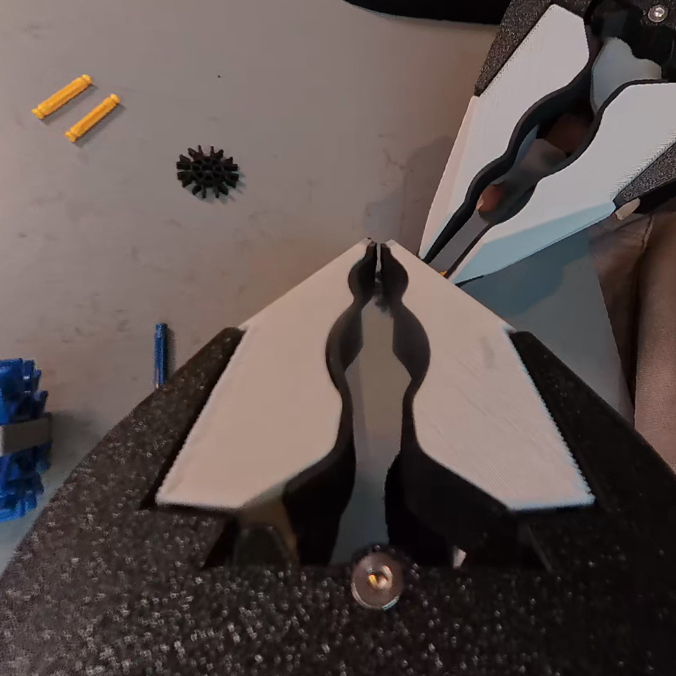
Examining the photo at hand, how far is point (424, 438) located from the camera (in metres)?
0.074

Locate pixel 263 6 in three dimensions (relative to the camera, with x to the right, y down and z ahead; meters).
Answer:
(-0.037, -0.168, 0.217)

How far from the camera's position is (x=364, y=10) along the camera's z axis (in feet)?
0.776

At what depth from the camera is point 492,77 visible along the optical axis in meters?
0.152

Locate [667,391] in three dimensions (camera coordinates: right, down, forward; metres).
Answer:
(0.141, 0.022, 0.181)

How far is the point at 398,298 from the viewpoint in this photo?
12.7 centimetres

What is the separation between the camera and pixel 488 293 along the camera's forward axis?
0.657ft

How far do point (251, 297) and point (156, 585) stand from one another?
120mm

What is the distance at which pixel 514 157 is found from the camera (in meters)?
0.158

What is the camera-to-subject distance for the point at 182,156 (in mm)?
177

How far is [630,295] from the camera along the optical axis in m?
0.227

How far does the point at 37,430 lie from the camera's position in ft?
0.424

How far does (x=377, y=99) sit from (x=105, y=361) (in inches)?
6.77

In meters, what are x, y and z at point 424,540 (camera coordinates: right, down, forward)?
(0.031, 0.068, 0.160)

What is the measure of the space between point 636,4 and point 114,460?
192mm
